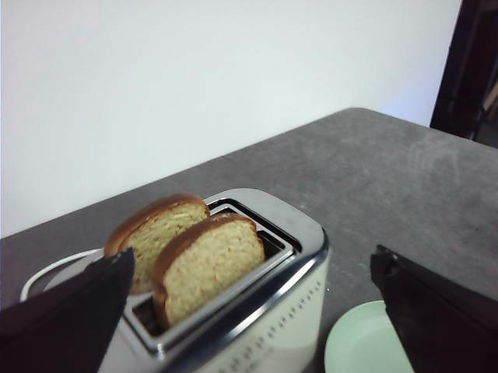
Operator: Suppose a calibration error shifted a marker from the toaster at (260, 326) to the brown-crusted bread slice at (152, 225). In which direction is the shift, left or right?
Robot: left
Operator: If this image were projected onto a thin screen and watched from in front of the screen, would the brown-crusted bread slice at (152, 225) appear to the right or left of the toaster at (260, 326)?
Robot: left
